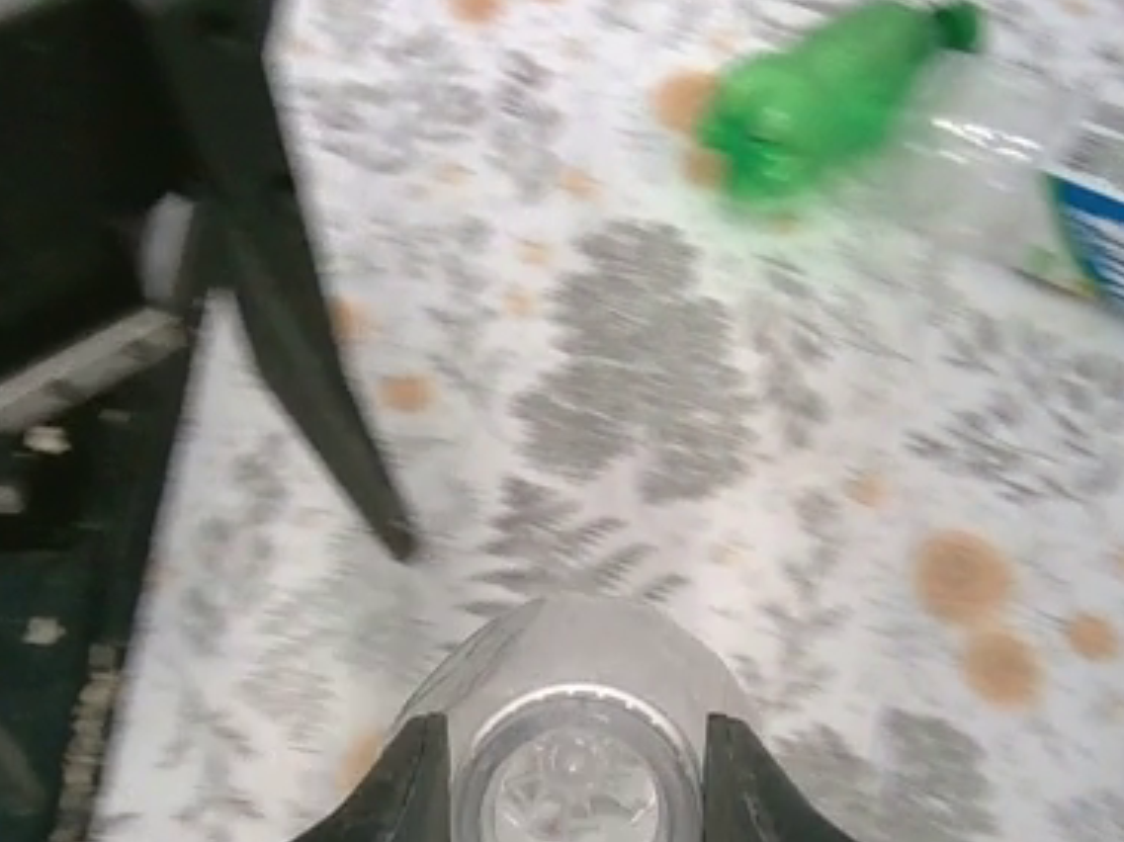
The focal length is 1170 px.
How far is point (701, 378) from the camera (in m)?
0.514
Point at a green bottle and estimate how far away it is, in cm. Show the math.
Pixel: (805, 108)
Opposite edges: (812, 28), (878, 148)
Apparent span = √((878 − 812)² + (148 − 28)²) = 137 px
Actual span ≈ 5.9 cm
Depth = focal length × actual span / apparent span = 1170 × 5.9 / 137 = 50.4 cm
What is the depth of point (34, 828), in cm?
46.1
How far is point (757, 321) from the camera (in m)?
0.524
